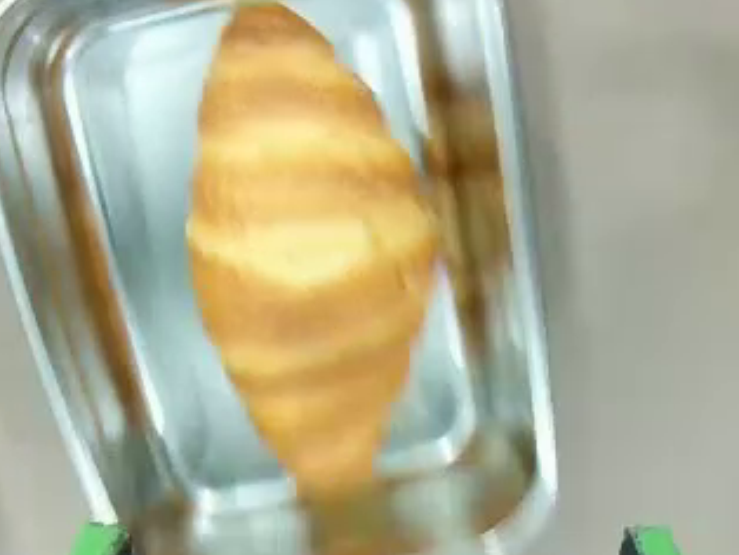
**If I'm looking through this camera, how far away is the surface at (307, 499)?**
27.4 cm

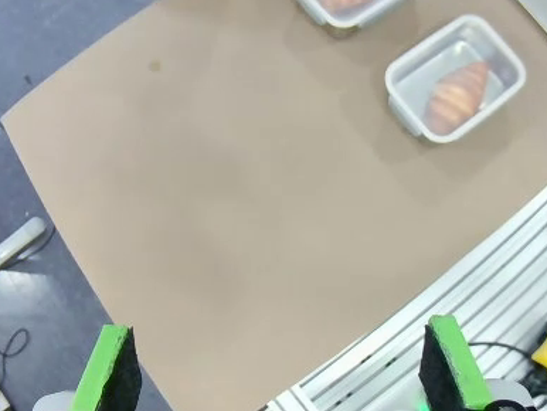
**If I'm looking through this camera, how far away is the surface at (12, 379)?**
159.3 cm

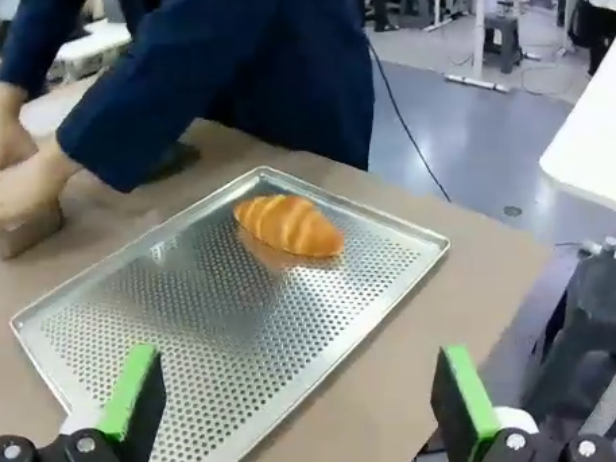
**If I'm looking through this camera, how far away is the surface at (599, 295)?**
104.7 cm

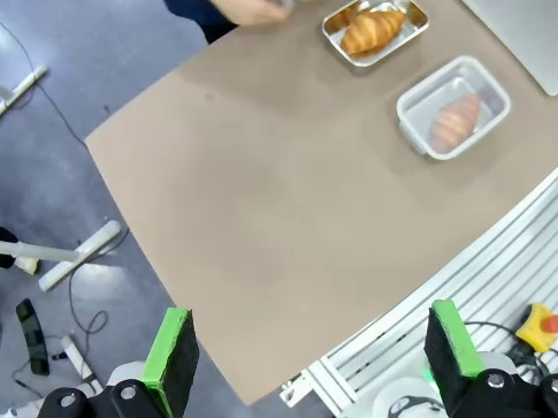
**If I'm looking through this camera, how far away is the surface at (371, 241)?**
68.4 cm

